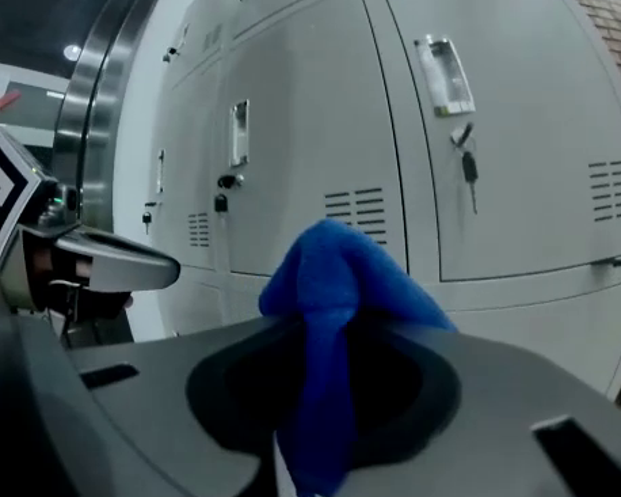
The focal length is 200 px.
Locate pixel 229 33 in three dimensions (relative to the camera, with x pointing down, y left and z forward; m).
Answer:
(-0.421, 0.177, 0.263)

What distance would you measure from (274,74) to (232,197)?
19.1cm

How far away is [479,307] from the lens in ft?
0.505

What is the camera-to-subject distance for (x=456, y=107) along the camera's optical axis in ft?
0.440

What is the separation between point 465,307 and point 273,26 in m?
0.467

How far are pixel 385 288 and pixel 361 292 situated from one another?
1.2 cm

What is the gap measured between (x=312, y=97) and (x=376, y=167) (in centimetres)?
12.2

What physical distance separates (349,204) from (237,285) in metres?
0.205

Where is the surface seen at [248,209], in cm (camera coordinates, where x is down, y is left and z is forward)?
(-5.1, 8.5, 27.2)

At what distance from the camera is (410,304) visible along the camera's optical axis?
0.089 m

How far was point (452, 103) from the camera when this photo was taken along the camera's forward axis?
135 mm

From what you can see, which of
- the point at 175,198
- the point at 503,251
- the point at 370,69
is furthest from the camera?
the point at 175,198

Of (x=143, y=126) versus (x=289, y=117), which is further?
(x=143, y=126)

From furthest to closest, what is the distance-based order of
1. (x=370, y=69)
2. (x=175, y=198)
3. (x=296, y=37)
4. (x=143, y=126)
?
1. (x=143, y=126)
2. (x=175, y=198)
3. (x=296, y=37)
4. (x=370, y=69)

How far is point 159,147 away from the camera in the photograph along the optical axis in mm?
415

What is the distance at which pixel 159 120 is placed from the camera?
0.417m

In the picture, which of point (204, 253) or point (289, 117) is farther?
point (204, 253)

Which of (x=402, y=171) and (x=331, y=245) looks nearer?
(x=331, y=245)

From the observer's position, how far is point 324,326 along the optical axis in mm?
92

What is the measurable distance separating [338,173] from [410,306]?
0.157 metres

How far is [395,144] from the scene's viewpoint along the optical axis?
0.558ft

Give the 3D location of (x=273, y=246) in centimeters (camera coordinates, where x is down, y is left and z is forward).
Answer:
(-0.2, 4.7, 25.8)

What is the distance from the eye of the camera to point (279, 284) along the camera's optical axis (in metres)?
0.106
